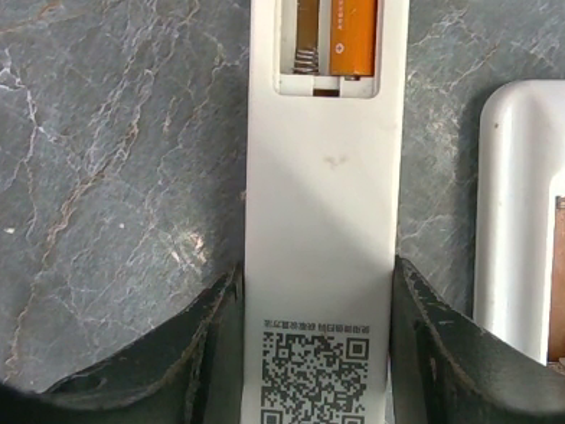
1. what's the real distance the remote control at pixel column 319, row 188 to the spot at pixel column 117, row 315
6.8cm
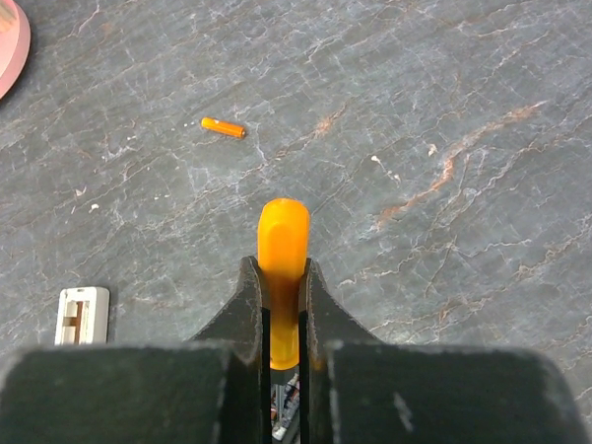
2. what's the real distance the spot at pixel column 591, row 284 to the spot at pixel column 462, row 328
9.7cm
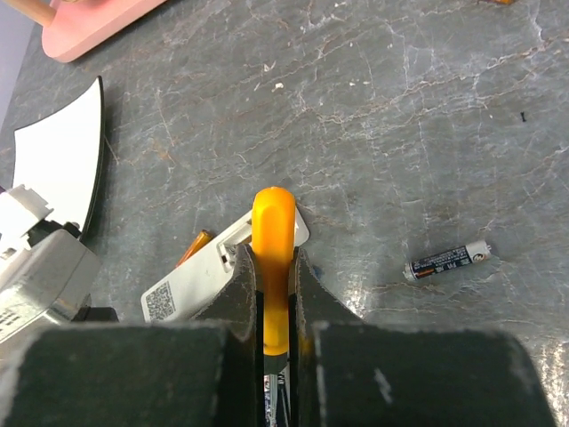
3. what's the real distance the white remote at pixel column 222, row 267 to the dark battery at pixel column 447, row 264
14.1cm
